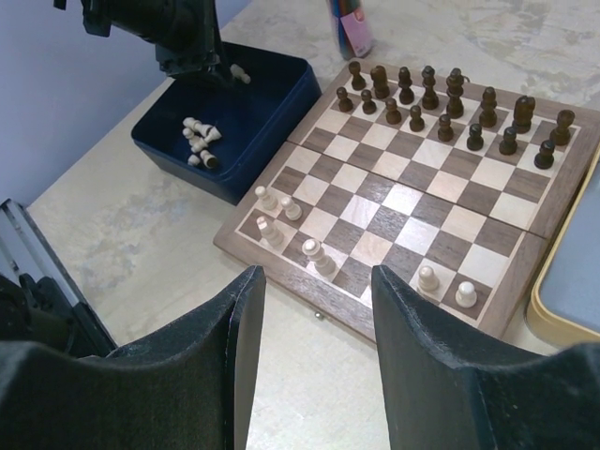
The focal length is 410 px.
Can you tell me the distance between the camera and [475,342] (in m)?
0.075

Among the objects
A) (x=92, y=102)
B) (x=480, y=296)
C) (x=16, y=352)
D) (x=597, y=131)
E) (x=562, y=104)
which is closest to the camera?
(x=16, y=352)

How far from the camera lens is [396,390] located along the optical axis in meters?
0.100

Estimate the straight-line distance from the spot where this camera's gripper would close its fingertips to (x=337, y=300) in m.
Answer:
0.216

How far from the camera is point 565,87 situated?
0.411 metres

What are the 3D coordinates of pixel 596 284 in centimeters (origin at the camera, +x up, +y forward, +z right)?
(-4.8, 31.4, 24.1)

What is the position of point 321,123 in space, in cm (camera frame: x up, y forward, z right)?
(11.6, 46.7, 2.5)

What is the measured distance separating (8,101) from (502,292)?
0.652 m

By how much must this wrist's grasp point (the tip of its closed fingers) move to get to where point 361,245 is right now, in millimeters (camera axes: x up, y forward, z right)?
(-1, 225, 51)

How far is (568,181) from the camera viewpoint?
336 millimetres

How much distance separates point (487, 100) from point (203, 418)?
15.02 inches

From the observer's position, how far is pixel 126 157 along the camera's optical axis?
1.975 ft

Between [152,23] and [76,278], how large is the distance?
31.5 cm

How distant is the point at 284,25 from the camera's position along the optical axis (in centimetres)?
62.8

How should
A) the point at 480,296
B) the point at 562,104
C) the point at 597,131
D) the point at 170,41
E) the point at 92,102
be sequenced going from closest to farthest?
1. the point at 480,296
2. the point at 597,131
3. the point at 562,104
4. the point at 170,41
5. the point at 92,102

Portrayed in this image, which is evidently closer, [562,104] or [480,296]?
[480,296]

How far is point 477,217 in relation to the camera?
1.144 feet

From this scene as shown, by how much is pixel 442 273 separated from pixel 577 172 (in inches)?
5.85

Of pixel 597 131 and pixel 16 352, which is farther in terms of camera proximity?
pixel 597 131

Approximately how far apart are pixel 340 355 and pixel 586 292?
21.0 centimetres

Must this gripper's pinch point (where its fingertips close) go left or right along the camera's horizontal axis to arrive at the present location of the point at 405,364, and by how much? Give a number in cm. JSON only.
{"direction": "right", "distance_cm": 1.7}

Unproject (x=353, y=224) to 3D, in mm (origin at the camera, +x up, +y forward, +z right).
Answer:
(0, 388, 52)

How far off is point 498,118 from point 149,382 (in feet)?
1.378

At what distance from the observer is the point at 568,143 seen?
35.2 cm

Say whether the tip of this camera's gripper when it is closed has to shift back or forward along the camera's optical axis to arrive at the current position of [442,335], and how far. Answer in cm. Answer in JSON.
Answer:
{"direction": "back", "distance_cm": 6.8}

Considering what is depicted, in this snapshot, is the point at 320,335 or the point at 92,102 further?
the point at 92,102

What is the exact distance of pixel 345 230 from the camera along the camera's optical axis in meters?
0.389
